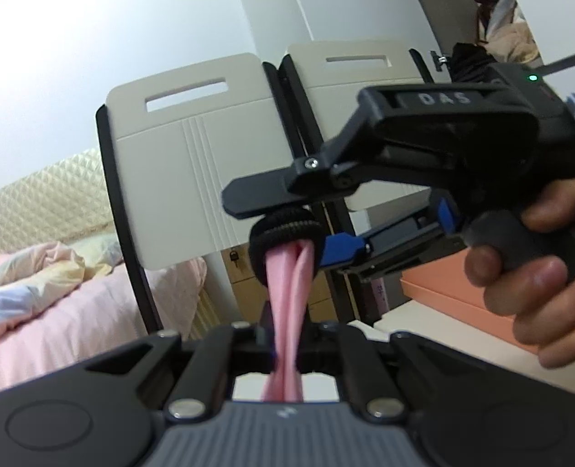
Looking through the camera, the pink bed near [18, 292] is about 35.1 cm away.
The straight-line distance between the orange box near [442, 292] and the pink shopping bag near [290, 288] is 40.7 cm.
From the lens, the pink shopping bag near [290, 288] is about 11.8 cm away.
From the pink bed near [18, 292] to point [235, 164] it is 39.7 cm.
